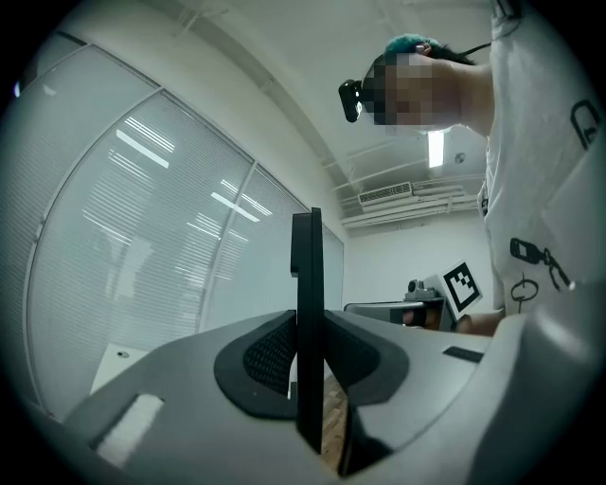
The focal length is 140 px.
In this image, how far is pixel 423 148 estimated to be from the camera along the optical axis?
5.076 feet

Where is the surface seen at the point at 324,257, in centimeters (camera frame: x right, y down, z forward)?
(29.7, 22.2, 204.2)

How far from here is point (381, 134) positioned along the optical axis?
5.213 feet

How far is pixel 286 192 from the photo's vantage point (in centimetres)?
157.1

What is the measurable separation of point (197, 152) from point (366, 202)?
2304mm

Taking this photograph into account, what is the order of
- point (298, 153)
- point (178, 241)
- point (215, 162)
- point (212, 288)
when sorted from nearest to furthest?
1. point (178, 241)
2. point (212, 288)
3. point (215, 162)
4. point (298, 153)

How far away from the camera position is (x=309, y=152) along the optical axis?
208.7cm

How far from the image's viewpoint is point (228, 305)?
89.9 cm

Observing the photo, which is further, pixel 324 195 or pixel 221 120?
pixel 324 195

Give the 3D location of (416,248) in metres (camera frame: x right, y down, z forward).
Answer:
(1.988, 0.120, 2.149)

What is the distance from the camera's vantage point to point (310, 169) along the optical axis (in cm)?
203.9

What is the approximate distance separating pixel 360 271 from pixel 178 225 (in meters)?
2.584

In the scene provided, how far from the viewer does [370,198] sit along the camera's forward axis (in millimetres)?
2158

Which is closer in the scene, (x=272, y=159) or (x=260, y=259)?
(x=260, y=259)

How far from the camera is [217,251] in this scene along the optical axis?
87.2cm

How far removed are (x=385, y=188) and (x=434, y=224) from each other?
129.4 centimetres

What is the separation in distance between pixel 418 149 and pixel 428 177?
0.708 m

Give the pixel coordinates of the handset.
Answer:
(305, 285)
